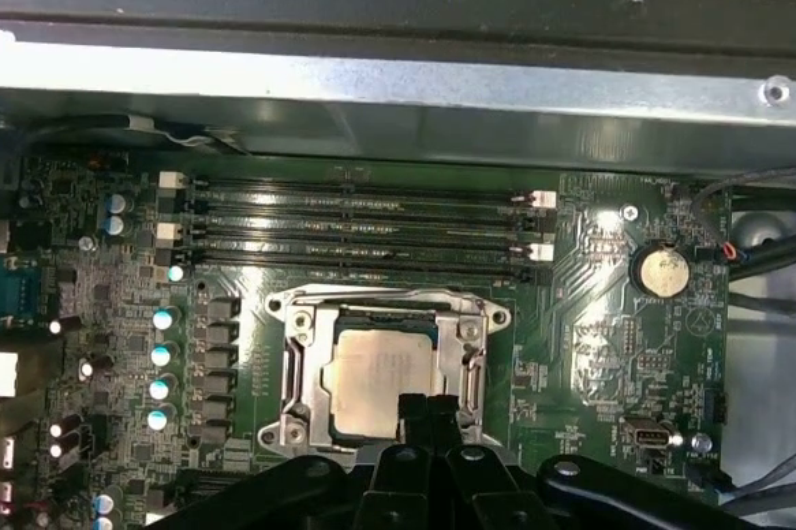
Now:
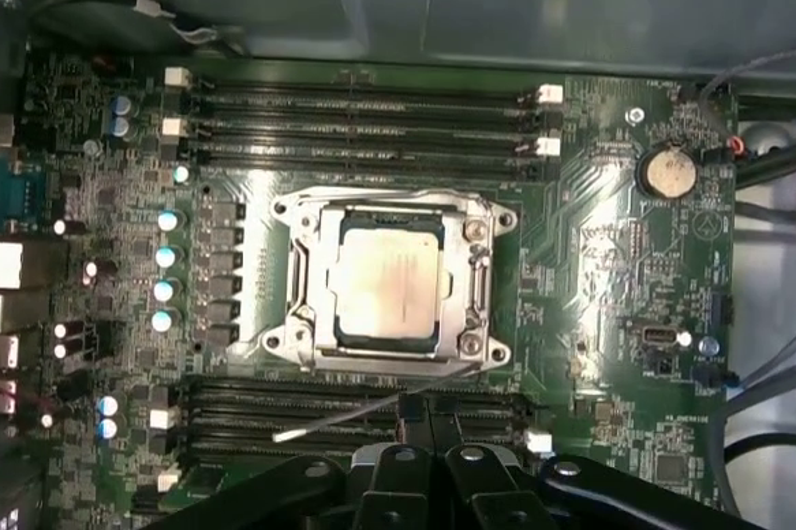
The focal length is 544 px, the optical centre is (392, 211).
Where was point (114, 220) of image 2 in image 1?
[109, 315]
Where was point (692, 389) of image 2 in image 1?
[685, 485]
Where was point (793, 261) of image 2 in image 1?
[787, 351]
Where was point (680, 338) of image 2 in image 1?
[673, 439]
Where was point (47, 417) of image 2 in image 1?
[42, 517]
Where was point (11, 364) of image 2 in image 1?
[7, 465]
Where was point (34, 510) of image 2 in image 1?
out of view
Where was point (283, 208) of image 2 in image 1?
[278, 304]
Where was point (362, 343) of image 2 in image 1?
[356, 441]
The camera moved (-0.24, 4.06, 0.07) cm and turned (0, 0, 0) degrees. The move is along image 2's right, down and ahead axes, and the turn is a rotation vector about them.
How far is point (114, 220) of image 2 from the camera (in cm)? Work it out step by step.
Match in image 1: (109, 315)
Lens distortion: small
Without the rotation = (109, 315) rotated by (0, 0, 0) degrees = (109, 315)
Disparity in y = 315 - 220 = 95 px
Pixels from centre = 315 - 211 = 104 px
Depth = (focal length * move down - pixels from centre * move ahead) / disparity = (544 * 4.06 - 104 * 0.07) / 95 = (2208.64 - 7.28) / 95 = 2201.36 / 95 = 23.2 cm
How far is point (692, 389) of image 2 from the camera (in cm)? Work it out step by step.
Match in image 1: (685, 485)
Lens distortion: small
Without the rotation = (685, 485) rotated by (0, 0, 0) degrees = (685, 485)
Disparity in y = 485 - 389 = 96 px
Pixels from centre = 485 - 211 = 274 px
Depth = (focal length * move down - pixels from centre * move ahead) / disparity = (544 * 4.06 - 274 * 0.07) / 96 = (2208.64 - 19.18) / 96 = 2189.46 / 96 = 22.8 cm
